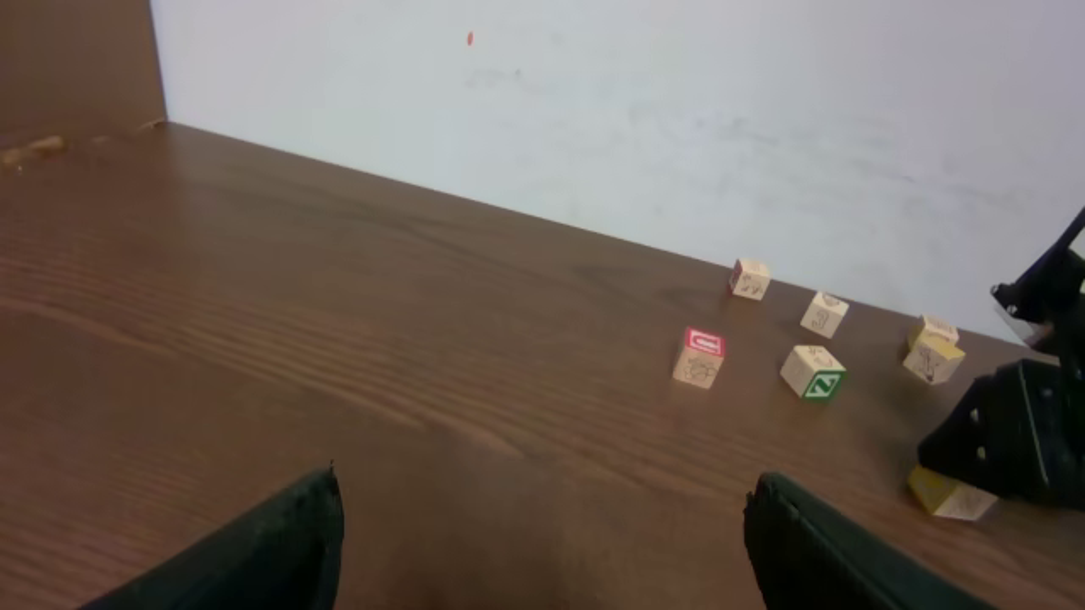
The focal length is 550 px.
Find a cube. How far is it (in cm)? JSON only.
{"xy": [811, 371], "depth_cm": 41.9}
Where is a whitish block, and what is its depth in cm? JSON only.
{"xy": [955, 500], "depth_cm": 34.2}
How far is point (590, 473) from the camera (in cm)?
32.6
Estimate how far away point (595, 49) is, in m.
0.528
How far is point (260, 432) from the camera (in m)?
0.303
